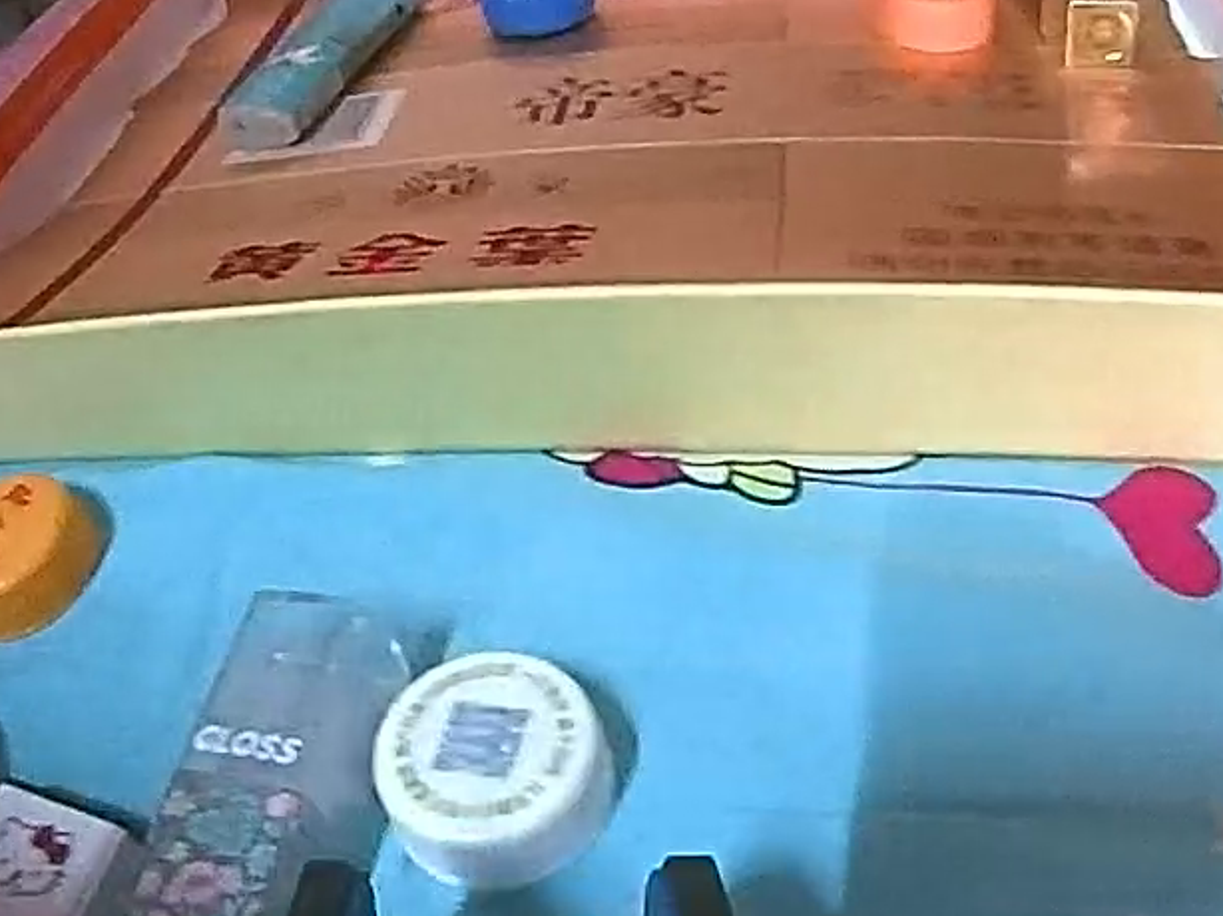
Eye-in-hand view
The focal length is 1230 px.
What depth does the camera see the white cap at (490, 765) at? It's about 0.151 m away.
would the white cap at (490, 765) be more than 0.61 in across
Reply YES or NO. YES
